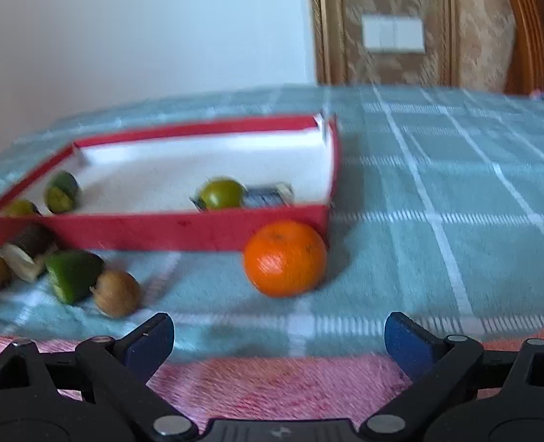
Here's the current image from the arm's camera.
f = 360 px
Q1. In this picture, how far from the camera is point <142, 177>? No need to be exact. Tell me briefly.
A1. The distance from the camera to point <142, 177> is 356 millimetres.

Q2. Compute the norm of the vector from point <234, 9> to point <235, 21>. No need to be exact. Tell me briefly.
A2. Between point <234, 9> and point <235, 21>, the distance is 33 millimetres.

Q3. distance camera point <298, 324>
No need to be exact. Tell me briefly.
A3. Along the camera's viewing axis, point <298, 324> is 178 millimetres out.

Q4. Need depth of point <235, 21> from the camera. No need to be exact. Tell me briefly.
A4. By my estimate, point <235, 21> is 852 millimetres from the camera.

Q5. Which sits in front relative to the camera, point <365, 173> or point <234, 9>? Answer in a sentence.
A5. Weighing point <365, 173> against point <234, 9> for camera distance, the nearer is point <365, 173>.

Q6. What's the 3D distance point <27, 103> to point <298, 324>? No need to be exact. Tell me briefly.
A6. As the crow flies, point <27, 103> to point <298, 324> is 1085 millimetres.

